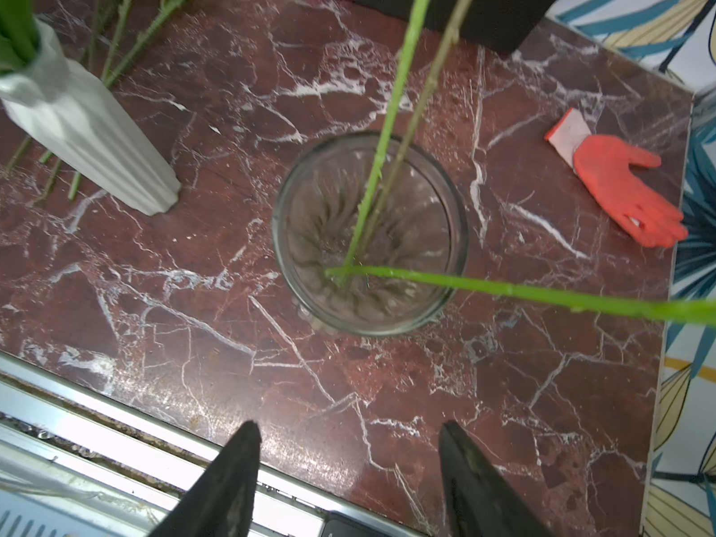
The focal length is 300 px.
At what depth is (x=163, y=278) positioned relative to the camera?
327 mm

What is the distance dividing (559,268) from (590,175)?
5.47 inches

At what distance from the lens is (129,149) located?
24.7 centimetres

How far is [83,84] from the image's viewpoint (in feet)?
0.646

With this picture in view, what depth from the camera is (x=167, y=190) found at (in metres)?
0.320

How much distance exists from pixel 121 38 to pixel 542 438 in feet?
2.274

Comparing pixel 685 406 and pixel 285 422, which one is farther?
pixel 685 406

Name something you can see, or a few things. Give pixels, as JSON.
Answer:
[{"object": "glass vase", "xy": [460, 261]}]

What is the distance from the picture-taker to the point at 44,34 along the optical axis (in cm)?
17.0

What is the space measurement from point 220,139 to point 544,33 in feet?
1.724

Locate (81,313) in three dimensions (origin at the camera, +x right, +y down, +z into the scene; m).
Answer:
(-0.291, 0.043, 0.307)

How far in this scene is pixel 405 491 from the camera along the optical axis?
1.085 feet

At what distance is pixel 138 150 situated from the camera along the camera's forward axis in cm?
25.8

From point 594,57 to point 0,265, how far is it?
33.27 inches

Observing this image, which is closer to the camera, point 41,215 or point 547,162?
point 41,215

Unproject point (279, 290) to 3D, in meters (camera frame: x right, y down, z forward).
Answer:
(-0.092, 0.024, 0.346)

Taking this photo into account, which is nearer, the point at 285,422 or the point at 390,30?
the point at 285,422

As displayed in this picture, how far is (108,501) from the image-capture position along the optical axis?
279 millimetres
